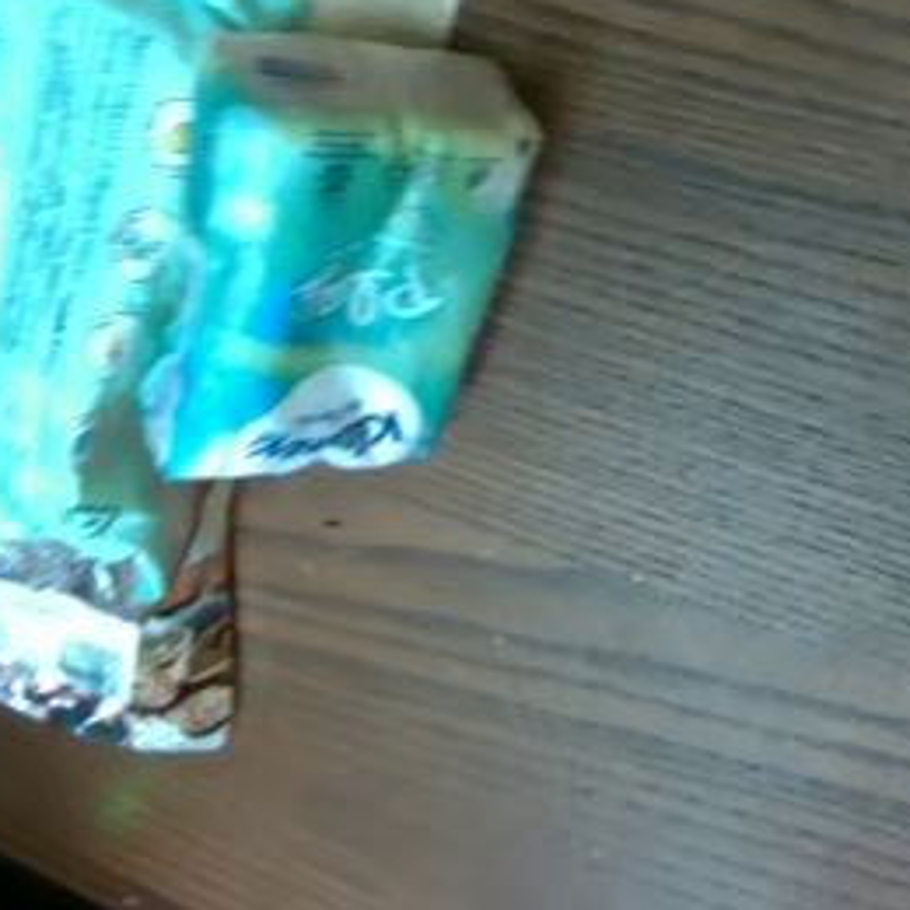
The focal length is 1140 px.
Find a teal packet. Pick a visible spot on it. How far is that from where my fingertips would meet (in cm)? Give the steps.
Where the fingertips would meet: pixel (501, 723), depth ≈ 9.5 cm
Teal packet: pixel (362, 138), depth ≈ 16.4 cm
Forward = object depth − fingertip depth = 16.4 − 9.5 = 6.9 cm
Right of the fingertips ≈ -2.0 cm
Down from the fingertips ≈ -5.9 cm
Total distance = √(forward² + right² + down²) = √(6.9² + (-2.0)² + (-5.9)²) = 9.3 cm
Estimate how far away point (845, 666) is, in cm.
21.6
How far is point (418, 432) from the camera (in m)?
0.21
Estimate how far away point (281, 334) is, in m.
0.18
